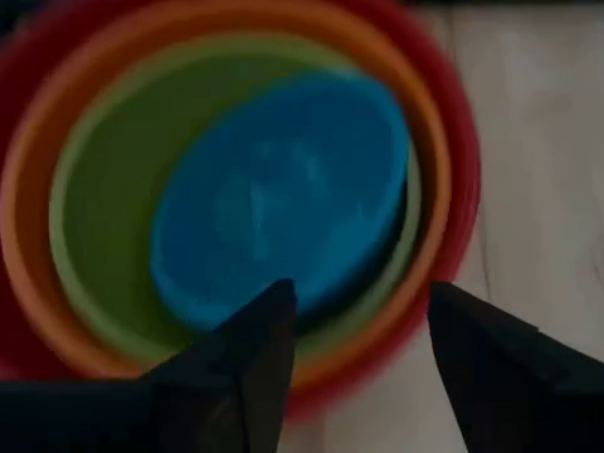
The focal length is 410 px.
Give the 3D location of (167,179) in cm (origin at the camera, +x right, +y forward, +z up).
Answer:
(-7.7, 24.4, 2.7)

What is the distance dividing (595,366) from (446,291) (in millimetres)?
38

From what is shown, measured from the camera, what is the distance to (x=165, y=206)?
0.232m

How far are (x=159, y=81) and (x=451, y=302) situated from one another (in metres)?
0.213

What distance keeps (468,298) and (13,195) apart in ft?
0.703

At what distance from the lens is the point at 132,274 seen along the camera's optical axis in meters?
0.216

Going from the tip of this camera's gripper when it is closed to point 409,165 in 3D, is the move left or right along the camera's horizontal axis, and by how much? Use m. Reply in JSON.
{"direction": "right", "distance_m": 0.032}

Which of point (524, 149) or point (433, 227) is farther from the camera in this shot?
point (524, 149)

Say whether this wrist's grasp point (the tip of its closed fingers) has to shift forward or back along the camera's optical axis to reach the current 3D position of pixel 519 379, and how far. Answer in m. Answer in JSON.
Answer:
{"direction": "back", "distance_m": 0.045}

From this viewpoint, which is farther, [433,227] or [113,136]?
[113,136]

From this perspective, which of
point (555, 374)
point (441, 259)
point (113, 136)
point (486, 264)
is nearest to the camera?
point (555, 374)

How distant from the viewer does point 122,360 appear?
0.175 metres

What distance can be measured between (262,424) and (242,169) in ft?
0.604

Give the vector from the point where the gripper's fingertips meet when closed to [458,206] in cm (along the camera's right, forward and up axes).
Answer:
(4.7, 5.7, 2.8)

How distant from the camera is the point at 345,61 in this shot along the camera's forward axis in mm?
219

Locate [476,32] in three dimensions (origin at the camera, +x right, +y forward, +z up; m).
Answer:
(0.144, 0.326, 0.161)

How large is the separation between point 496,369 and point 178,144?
0.223 m

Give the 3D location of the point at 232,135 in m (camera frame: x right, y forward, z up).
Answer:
(-0.041, 0.244, 0.054)

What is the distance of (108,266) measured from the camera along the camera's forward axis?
0.695 feet

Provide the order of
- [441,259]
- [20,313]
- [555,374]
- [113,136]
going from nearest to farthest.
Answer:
[555,374] < [441,259] < [20,313] < [113,136]

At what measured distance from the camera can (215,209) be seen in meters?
0.235

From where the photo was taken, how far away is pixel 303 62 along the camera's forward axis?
0.225 m

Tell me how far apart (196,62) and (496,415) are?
0.232m

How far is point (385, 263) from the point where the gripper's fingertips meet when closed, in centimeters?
7.1

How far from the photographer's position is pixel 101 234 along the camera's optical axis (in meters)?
0.219

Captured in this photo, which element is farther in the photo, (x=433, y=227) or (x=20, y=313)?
(x=20, y=313)

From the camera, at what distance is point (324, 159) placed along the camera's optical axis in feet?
0.737
